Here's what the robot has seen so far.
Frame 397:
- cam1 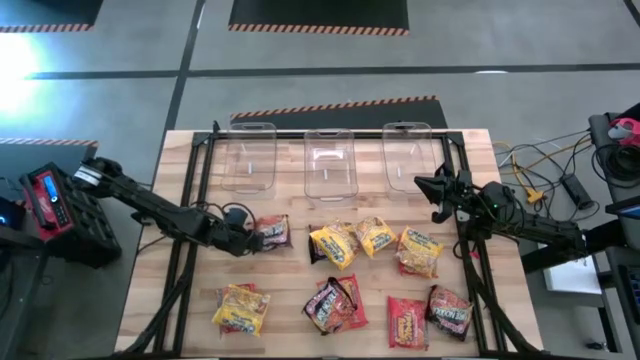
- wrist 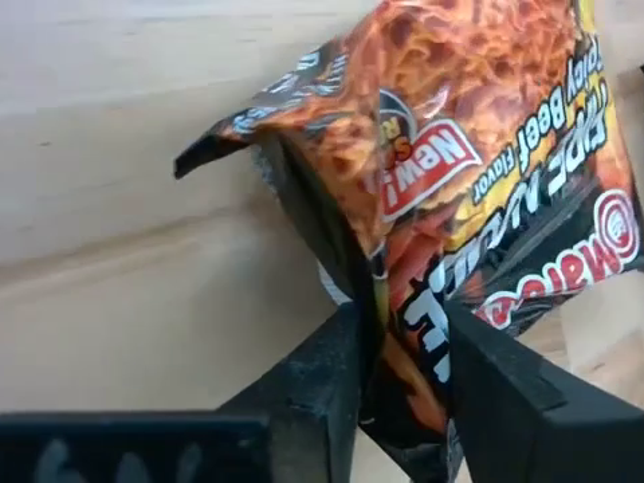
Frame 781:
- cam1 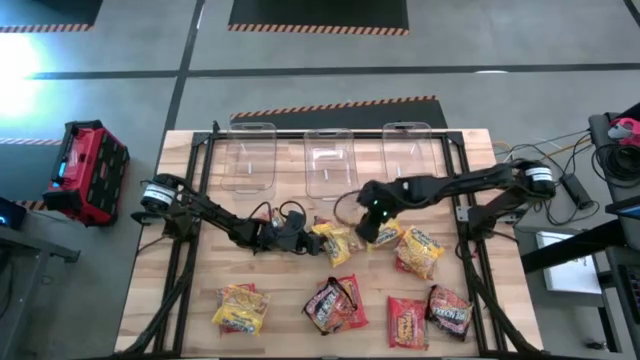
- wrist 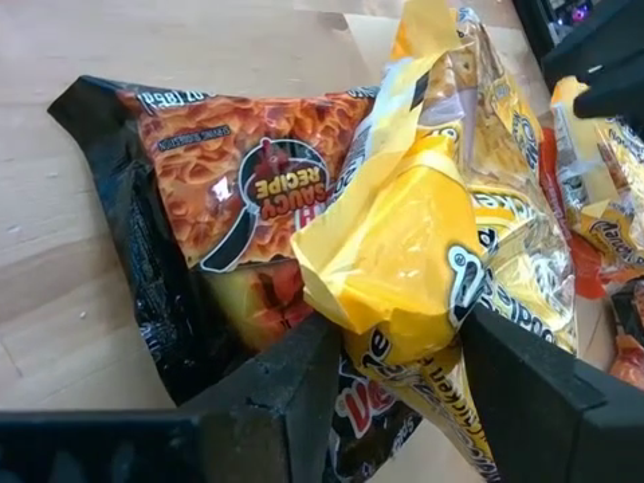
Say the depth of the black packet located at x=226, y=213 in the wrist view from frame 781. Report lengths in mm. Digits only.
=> 104
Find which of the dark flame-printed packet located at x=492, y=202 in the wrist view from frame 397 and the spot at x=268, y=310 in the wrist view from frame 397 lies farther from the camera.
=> spot at x=268, y=310 in the wrist view from frame 397
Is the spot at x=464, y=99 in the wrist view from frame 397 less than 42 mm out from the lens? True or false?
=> false
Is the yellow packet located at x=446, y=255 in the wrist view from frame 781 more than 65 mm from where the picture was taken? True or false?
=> true
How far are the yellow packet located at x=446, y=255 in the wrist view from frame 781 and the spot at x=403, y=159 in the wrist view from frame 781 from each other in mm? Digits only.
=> 26
